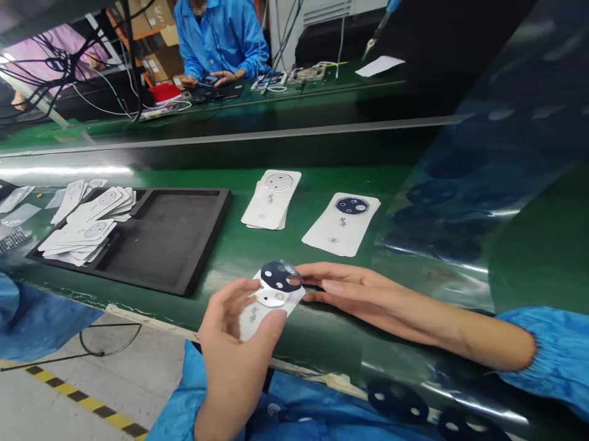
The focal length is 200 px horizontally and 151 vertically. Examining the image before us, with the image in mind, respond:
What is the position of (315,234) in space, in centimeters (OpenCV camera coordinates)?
(3.4, 3.2, 38.4)

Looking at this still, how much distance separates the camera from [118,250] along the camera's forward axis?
31.9 cm

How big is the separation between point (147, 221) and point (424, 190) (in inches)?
19.61

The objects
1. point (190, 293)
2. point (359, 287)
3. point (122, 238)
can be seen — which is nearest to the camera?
point (359, 287)

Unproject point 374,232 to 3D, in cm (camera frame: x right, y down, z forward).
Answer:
(12.3, 2.7, 39.0)

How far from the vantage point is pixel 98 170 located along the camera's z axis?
1.787 feet

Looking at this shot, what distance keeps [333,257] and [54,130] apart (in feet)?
6.148

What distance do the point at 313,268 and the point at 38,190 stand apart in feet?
3.243

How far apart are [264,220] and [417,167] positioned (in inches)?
9.05

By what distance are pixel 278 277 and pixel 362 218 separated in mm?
237

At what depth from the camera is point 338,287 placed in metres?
0.209

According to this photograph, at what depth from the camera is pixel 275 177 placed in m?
0.421

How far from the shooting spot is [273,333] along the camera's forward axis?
180 mm

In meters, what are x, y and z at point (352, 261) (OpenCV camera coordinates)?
(0.084, 0.087, 0.357)

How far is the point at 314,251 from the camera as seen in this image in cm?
36.3

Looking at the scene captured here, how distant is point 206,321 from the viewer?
17.8cm

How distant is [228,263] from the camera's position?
332 millimetres

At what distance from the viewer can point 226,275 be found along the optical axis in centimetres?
31.6

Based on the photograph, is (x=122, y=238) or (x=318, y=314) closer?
(x=318, y=314)

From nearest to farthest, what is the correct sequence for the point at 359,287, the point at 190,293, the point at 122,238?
the point at 359,287
the point at 190,293
the point at 122,238

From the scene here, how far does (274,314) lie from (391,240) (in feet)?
0.853

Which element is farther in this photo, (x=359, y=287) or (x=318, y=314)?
(x=318, y=314)
